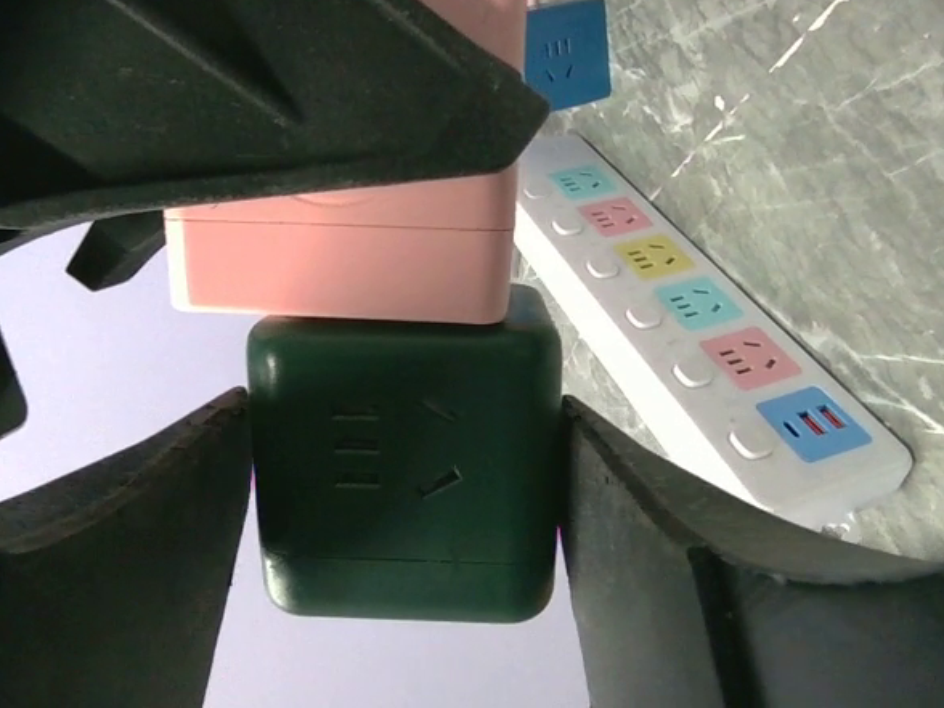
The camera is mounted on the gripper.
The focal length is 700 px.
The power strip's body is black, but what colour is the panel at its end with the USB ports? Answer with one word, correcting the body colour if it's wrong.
White
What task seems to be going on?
Handling cube-shaped socket adapters
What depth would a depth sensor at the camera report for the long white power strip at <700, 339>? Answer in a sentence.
That's 32.9 centimetres.
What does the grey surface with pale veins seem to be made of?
It seems to be made of marble or a marble-look stone.
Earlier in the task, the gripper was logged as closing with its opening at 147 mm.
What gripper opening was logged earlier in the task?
The logged gripper opening was 147 mm.
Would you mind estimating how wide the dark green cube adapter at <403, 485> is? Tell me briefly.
roughly 5.5 centimetres
